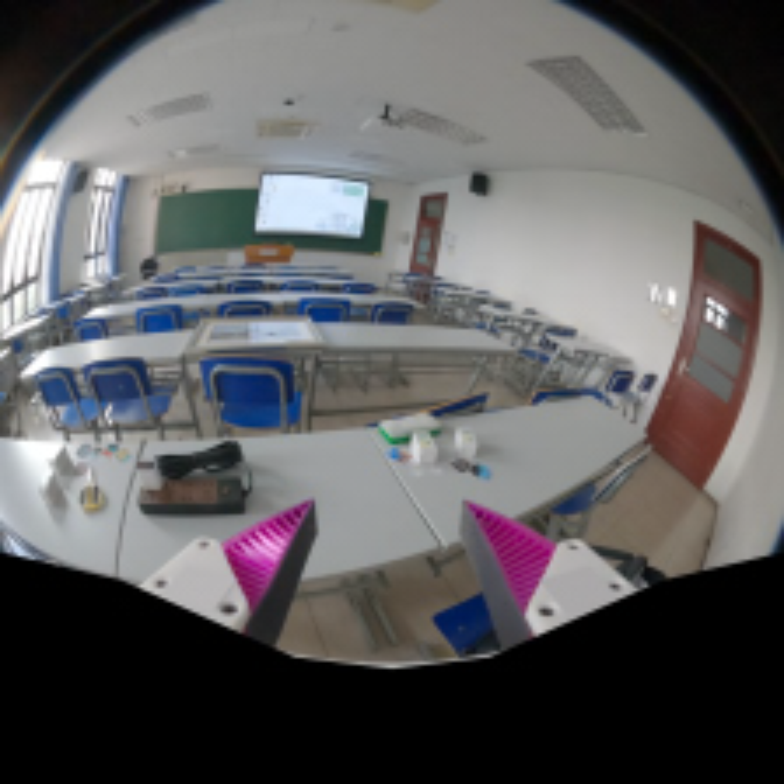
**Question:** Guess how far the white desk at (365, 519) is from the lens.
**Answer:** 0.531 m

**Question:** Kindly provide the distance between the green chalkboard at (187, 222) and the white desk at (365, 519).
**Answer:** 7.184 m

